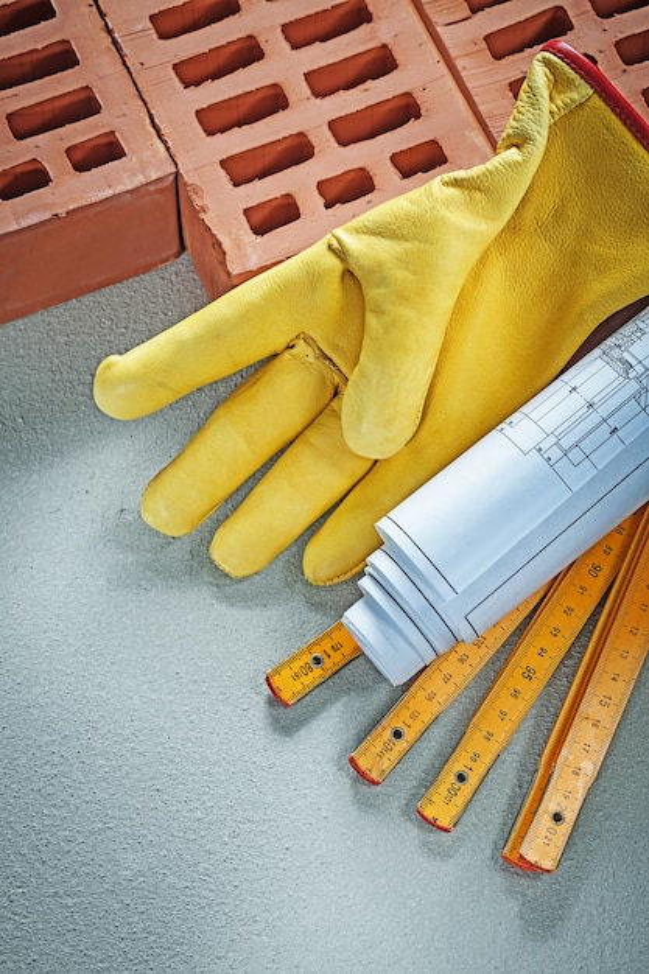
- width of the ruler segment near (523, 677) in scene: 0.017 metres
- the ruler segment near (523, 677) range from camera: 0.829 metres
